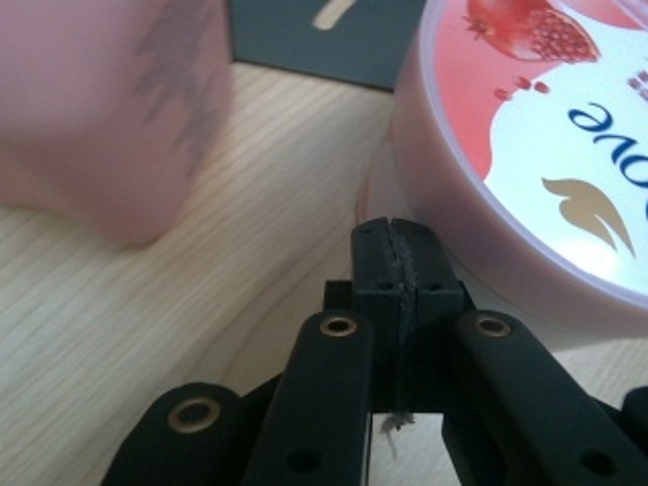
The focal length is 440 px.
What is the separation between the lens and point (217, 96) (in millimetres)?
128

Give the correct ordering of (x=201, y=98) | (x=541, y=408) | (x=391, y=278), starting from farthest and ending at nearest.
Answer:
(x=201, y=98), (x=391, y=278), (x=541, y=408)

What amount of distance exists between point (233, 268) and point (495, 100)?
8.7 cm

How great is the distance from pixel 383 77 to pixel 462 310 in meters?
0.118

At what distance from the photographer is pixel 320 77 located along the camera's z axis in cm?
16.7

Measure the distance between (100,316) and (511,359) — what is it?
112 mm

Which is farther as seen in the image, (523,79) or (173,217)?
(173,217)

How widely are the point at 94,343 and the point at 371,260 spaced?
0.086 m

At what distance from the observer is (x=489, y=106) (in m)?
0.093

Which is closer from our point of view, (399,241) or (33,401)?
(399,241)

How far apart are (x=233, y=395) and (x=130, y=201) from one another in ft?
0.208

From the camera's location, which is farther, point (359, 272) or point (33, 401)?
point (33, 401)

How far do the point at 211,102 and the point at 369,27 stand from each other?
0.286 ft

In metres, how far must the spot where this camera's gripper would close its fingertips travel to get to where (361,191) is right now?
0.046

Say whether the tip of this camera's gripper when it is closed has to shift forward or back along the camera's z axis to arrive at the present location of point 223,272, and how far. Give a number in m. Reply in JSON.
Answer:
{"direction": "forward", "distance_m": 0.024}

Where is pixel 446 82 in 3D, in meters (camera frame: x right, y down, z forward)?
(0.024, -0.031, 0.085)

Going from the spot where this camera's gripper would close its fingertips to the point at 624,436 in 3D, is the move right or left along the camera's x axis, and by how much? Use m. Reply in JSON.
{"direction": "right", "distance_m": 0.019}

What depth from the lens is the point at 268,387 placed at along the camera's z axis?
7.1 centimetres

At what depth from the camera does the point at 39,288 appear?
12.9cm

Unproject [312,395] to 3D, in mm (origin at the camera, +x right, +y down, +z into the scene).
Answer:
(-1, 20, 59)

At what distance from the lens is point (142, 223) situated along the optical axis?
0.394ft

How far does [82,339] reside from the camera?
126 mm

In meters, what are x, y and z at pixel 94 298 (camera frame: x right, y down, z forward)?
(-0.066, 0.016, 0.130)

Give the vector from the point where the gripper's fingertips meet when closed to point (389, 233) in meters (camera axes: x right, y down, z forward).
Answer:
(-0.001, -0.010, -0.012)

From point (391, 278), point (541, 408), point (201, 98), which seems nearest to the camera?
point (541, 408)

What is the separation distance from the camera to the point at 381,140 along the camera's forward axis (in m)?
0.160

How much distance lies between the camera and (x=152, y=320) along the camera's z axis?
129 millimetres
